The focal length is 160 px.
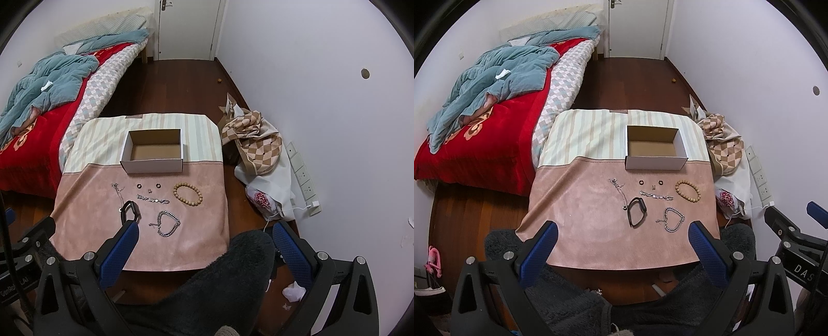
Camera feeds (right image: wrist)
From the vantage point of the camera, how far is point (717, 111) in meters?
1.064

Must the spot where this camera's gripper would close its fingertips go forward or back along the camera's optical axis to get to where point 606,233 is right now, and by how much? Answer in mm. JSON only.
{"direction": "forward", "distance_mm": 253}

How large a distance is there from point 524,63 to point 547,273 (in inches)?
39.43

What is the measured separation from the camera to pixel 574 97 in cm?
70.8

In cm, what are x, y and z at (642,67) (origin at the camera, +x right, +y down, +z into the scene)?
(27.0, -142.6, 174.6)

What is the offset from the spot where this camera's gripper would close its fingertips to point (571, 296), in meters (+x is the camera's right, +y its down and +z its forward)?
(-0.112, 0.232, 0.131)

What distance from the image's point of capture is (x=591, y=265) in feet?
1.117

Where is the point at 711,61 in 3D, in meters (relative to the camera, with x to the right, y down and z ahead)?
(0.777, -0.986, 0.955)

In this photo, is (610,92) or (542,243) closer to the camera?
(542,243)

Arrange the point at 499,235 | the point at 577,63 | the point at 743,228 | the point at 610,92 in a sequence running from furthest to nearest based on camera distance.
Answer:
the point at 610,92
the point at 577,63
the point at 743,228
the point at 499,235

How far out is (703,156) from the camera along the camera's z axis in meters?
0.513

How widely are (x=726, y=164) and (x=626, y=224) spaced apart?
70.6 cm

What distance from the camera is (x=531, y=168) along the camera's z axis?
512 mm

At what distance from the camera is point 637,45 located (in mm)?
1751

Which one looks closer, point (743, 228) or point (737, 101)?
point (743, 228)

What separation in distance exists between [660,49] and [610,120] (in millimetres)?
2190

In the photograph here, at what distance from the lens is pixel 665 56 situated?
1.889 m

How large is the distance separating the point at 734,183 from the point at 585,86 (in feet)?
5.290

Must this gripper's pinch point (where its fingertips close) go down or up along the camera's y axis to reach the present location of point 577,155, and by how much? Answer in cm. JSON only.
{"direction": "up", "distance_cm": 9.9}

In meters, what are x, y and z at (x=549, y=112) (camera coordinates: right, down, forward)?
(-0.297, -0.257, 0.564)

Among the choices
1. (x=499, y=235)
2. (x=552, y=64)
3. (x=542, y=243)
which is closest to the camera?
(x=542, y=243)

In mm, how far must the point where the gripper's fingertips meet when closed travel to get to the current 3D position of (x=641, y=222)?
289

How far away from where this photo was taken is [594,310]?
0.223 metres

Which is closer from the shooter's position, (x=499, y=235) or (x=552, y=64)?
(x=499, y=235)

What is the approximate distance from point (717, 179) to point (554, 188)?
0.878 metres

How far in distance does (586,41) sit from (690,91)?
122.1 cm

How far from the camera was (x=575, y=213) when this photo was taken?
40.4 cm
